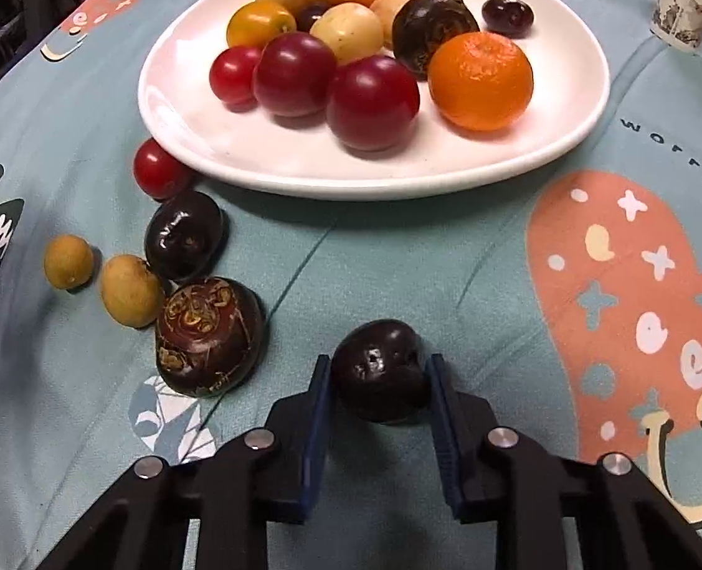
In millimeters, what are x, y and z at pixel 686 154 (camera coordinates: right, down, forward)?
(194, -75, 149)

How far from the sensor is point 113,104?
204 mm

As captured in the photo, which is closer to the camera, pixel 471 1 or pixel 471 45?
pixel 471 45

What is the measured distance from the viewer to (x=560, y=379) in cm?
11.8

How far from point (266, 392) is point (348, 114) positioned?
0.346ft

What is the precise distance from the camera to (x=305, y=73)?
13.9 centimetres

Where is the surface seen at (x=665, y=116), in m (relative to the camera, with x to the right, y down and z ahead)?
(0.196, -0.105, 0.162)

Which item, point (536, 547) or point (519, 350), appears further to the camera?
point (519, 350)

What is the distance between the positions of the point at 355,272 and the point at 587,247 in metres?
0.10

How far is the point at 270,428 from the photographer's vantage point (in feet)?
0.29

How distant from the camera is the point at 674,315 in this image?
0.12 metres

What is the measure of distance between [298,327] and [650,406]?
139mm

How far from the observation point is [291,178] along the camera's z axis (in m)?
0.12

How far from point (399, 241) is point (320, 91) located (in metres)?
0.07

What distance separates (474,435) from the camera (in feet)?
0.27

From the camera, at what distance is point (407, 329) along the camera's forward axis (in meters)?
0.12

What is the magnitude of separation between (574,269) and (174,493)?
0.15 meters

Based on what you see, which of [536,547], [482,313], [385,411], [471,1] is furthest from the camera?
[471,1]

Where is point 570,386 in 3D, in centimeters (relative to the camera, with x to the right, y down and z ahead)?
(7.7, 3.7, 11.7)

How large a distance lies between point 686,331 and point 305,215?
17.0cm

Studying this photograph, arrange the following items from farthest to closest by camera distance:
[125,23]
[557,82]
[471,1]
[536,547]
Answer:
[125,23] → [471,1] → [557,82] → [536,547]

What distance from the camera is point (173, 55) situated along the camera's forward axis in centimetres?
17.8
